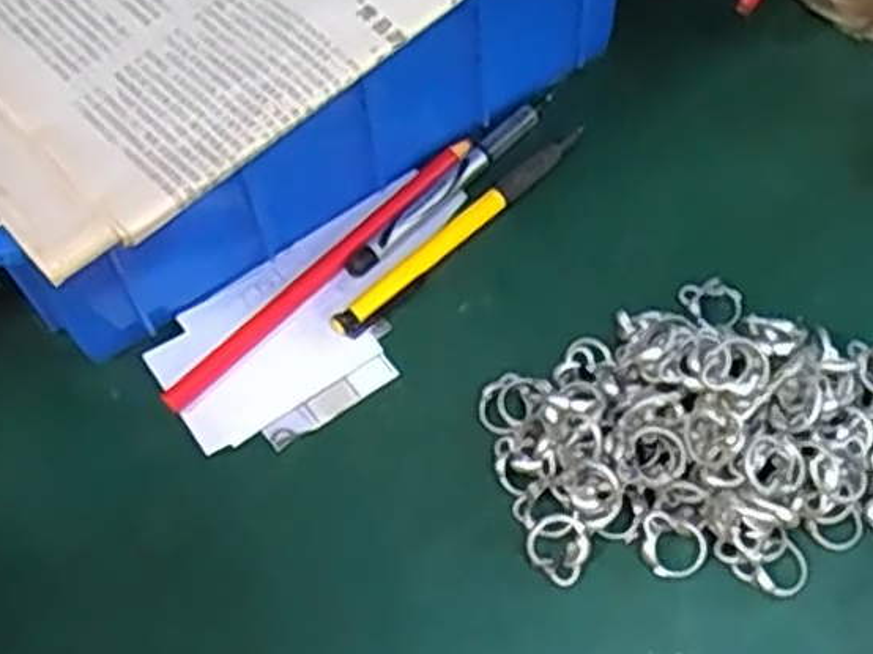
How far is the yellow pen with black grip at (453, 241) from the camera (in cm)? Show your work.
Edge pixels: (337, 332), (580, 129)
Actual span parallel to the image plane ≈ 12.7 cm
Span in the image = √((580 - 337)² + (332 - 129)²) = 317 px
Focal length ≈ 1040 px
Depth = focal length × actual span / span in the image = 1040 × 12.7 / 317 = 41.7 cm
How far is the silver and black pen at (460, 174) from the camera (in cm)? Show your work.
Edge pixels: (348, 273), (550, 93)
Actual span parallel to the image plane ≈ 11.3 cm
Span in the image = √((550 - 348)² + (273 - 93)²) = 271 px
Depth = focal length × actual span / span in the image = 1040 × 11.3 / 271 = 43.4 cm
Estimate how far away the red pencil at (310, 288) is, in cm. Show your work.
Edge pixels: (168, 406), (471, 142)
Actual span parallel to the image plane ≈ 15.6 cm
Span in the image = √((471 - 168)² + (406 - 142)²) = 402 px
Depth = focal length × actual span / span in the image = 1040 × 15.6 / 402 = 40.4 cm
